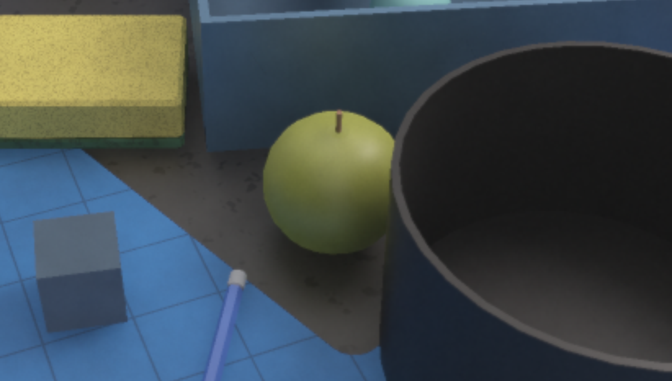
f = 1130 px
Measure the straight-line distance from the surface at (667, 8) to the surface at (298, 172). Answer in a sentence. My estimate is 20.0 centimeters.
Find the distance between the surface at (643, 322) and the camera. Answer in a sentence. I'd say 47.6 centimeters.
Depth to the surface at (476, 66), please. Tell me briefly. 45.1 centimeters from the camera.
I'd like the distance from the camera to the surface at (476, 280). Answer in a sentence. The surface at (476, 280) sits about 48.9 centimeters away.
